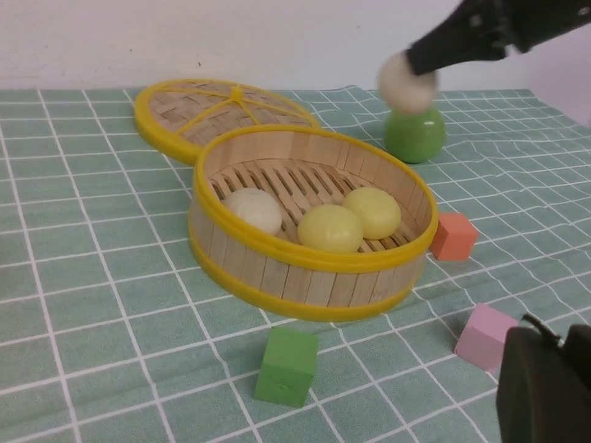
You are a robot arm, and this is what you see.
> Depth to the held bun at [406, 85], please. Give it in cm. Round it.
51
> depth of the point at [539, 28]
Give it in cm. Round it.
40
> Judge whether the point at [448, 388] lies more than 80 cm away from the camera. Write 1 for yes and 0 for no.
0
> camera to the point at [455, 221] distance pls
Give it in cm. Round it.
55
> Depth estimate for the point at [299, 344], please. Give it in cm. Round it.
37
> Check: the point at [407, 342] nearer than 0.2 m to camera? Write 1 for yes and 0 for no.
0
